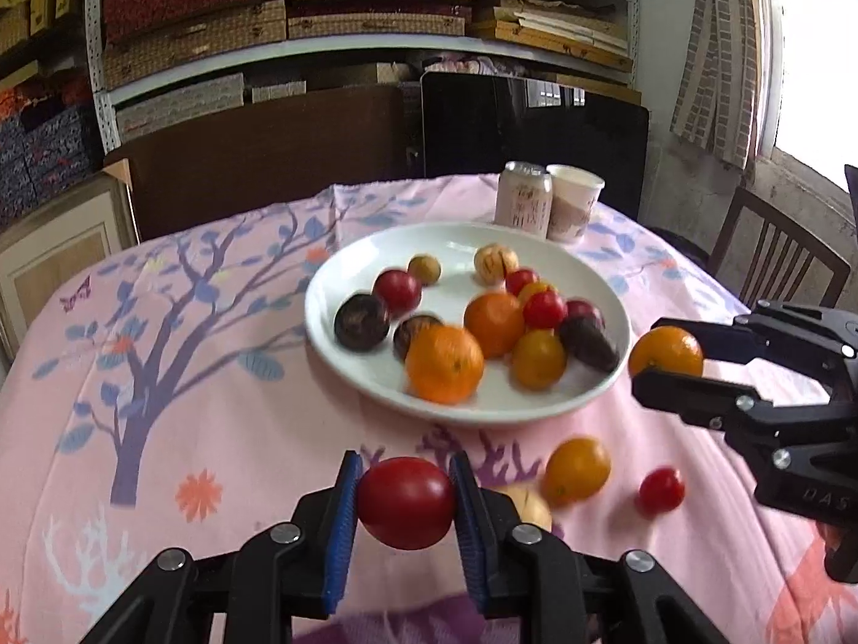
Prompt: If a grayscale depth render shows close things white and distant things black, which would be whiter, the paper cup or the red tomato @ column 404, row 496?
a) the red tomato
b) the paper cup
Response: a

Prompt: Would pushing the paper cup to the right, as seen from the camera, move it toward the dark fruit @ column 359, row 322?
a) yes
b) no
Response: b

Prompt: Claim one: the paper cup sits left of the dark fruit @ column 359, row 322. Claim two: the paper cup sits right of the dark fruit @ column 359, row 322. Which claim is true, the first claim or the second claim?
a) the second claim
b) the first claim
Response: a

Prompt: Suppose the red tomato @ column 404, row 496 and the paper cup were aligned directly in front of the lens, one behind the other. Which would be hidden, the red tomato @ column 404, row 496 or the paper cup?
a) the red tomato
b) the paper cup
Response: b

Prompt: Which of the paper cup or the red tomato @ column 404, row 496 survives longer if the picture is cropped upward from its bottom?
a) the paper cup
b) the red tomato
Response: a

